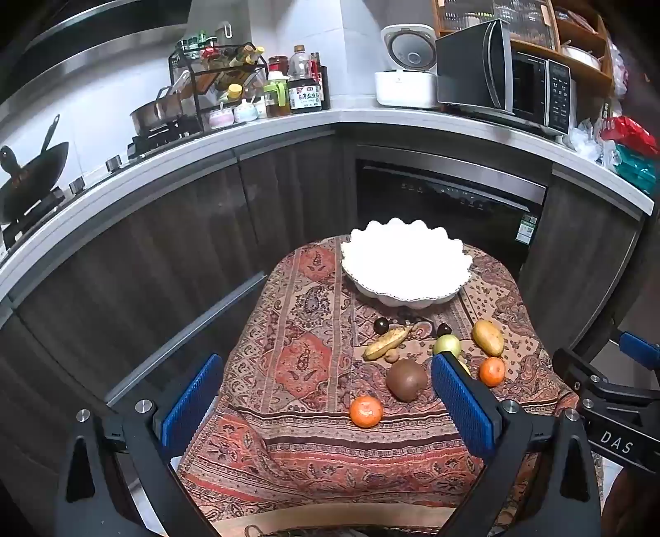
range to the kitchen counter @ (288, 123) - 539 millimeters
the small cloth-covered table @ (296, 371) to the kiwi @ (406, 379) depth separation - 75 millimeters
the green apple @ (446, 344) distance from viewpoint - 368 millimeters
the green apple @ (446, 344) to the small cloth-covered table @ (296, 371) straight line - 250 millimeters
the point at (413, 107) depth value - 732 millimeters
